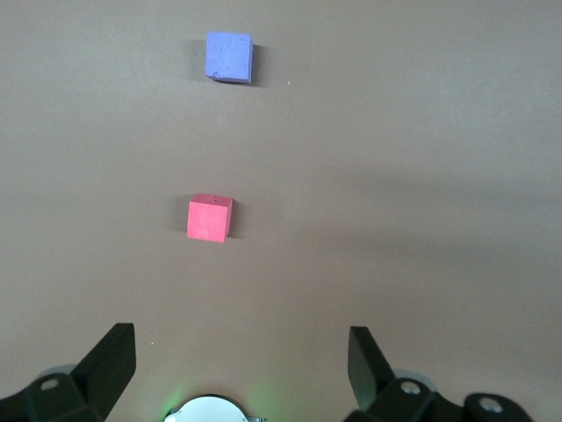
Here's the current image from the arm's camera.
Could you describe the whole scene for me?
A blue cube and a pink cube rest on a smooth grey-beige surface, with the blue one farther up the picture. Two black gripper fingers reach in from the bottom corners, and between them is a white rounded object with a faint green glow around it. Soft shadows fall beside the cubes.

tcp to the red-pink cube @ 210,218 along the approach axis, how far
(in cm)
40.2

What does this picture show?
Two small coloured cubes, one blue and one pink, sit on a plain greyish surface in front of a robot gripper's black fingers.

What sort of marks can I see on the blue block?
It has small dark specks and nicks on its surface.

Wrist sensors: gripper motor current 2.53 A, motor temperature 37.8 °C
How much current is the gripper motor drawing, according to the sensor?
2.53 A

